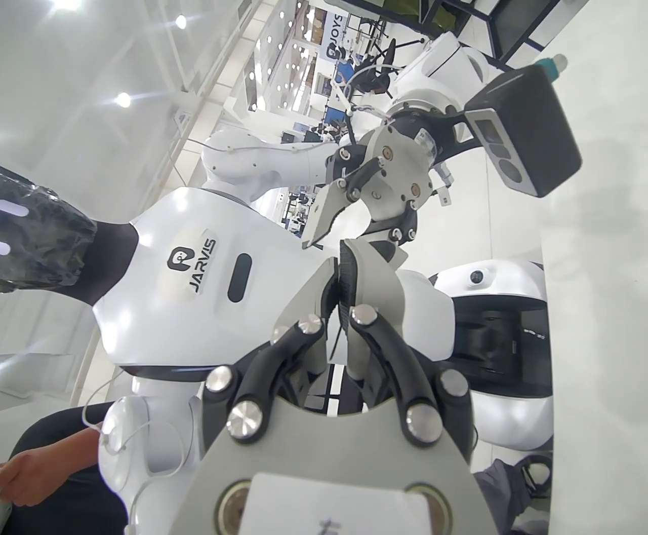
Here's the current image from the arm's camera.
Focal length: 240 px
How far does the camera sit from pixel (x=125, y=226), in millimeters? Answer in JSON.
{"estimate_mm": 353}
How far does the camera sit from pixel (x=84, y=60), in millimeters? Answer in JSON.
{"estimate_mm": 2273}
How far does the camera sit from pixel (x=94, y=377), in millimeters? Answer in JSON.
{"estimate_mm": 3174}
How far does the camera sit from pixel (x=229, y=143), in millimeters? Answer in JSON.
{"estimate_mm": 445}
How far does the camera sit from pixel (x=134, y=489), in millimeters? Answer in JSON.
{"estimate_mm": 270}
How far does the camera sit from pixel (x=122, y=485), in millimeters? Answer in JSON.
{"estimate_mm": 270}
